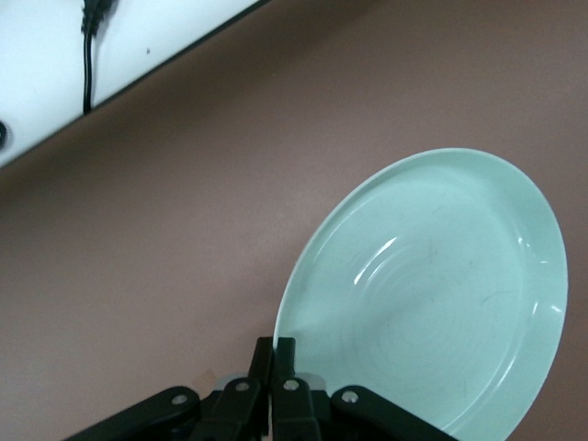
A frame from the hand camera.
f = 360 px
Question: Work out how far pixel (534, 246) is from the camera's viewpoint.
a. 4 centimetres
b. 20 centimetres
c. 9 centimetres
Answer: b

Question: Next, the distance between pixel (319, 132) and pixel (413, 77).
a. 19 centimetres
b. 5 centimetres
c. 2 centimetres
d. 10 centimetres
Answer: d

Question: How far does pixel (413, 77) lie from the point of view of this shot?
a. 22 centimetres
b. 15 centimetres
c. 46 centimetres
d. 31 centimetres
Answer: d

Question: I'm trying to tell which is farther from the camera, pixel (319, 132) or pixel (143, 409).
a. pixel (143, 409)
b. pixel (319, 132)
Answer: b

